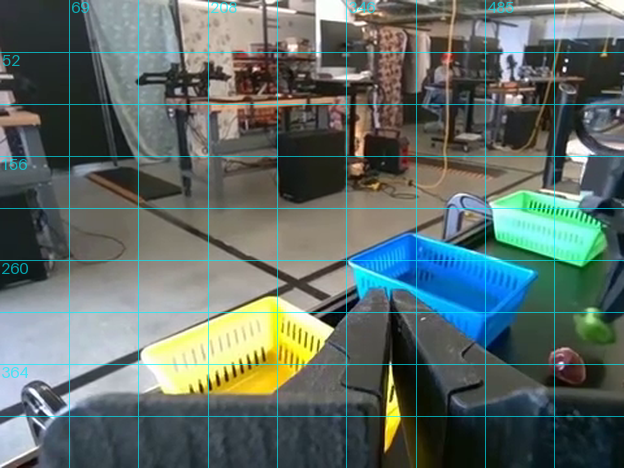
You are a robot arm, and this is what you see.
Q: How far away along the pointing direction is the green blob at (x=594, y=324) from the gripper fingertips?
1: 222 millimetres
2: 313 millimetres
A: 1
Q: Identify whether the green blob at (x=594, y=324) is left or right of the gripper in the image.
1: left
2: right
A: 2
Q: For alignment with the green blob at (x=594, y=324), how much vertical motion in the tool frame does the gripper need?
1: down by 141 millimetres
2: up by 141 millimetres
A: 1
